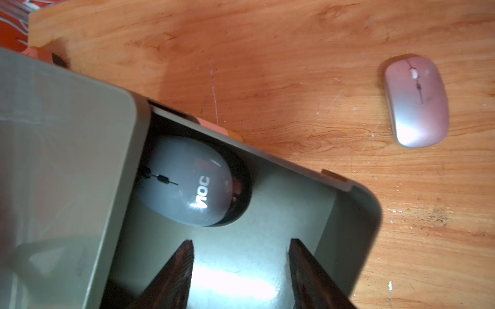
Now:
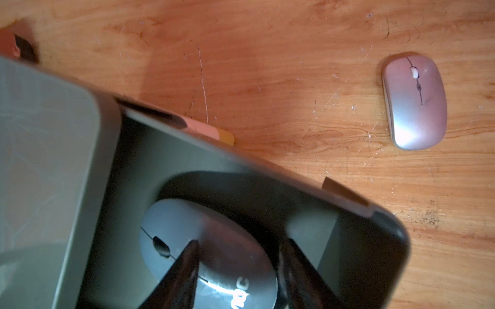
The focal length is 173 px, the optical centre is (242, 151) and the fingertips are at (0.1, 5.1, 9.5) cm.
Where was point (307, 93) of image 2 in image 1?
[311, 96]
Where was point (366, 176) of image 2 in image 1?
[370, 174]
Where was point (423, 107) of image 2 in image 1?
[423, 106]
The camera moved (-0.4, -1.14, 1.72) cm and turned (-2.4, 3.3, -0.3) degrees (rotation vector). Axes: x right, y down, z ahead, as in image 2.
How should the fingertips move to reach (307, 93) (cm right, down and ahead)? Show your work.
In image 1: (311, 96)
Lens distortion: small
Corrected for the turn = (311, 96) rotated by (2.4, -3.3, 0.3) degrees = (301, 90)
Parallax in x = 301 − 307 = -6 px, too small to triangulate
Depth by eye ≈ 25.8 cm
Right of the camera ≈ 9.7 cm
Down from the camera ≈ -8.0 cm
From the fingertips = (right, down, depth) − fingertips = (9.7, -8.0, 25.8) − (0.1, 5.1, 9.5) = (9.6, -13.1, 16.3) cm
Would the fingertips close on that exact spot? no
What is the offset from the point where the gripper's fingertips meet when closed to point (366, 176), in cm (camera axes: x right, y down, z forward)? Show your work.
In image 1: (370, 174)
Lens distortion: small
Corrected for the turn = (370, 174) rotated by (2.4, -3.3, 0.3) degrees = (355, 167)
Parallax in x = 355 − 366 = -11 px
Pixels from centre = 355 − 242 = 113 px
Depth = (focal length × move right − pixels from centre × move ahead) ÷ parallax = (173 × (-0.4) − 113 × 1.72) ÷ (-11) = (-69.2 − 194.36) ÷ (-11) = -263.56 ÷ (-11) = 24.0 cm
Right of the camera ≈ 17.2 cm
Down from the camera ≈ 3.2 cm
From the fingertips = (right, down, depth) − fingertips = (17.2, 3.2, 24.0) − (0.1, 5.1, 9.5) = (17.1, -1.9, 14.5) cm
Would the fingertips close on that exact spot? no
